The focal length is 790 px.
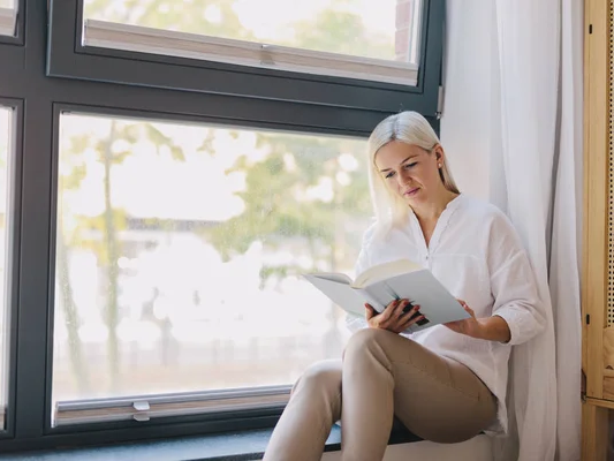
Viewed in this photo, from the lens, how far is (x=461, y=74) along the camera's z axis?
8.91 feet

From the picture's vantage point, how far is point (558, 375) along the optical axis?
2.38 metres

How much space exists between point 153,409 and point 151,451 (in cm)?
18

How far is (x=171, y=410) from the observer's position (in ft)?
7.73

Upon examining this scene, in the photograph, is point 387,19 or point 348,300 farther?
point 387,19

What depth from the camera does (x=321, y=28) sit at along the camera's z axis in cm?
260

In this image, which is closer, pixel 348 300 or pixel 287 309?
pixel 348 300

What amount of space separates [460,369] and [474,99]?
950 millimetres

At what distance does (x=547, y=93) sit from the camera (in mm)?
2442

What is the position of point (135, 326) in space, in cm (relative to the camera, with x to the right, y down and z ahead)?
(-51, 29, 236)

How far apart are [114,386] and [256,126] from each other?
904 millimetres

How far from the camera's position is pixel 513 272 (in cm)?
226

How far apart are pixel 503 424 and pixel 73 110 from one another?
1514 millimetres

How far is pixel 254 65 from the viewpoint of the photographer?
2450 millimetres

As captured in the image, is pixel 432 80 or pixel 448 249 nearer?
pixel 448 249

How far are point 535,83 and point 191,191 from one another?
1.10m

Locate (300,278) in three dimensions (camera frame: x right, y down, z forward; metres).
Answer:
(-0.02, 0.16, 2.62)

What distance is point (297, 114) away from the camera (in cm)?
255

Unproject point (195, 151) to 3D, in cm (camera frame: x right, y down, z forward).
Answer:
(-34, -24, 244)

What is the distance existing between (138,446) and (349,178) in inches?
43.9

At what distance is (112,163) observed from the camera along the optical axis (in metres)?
2.33
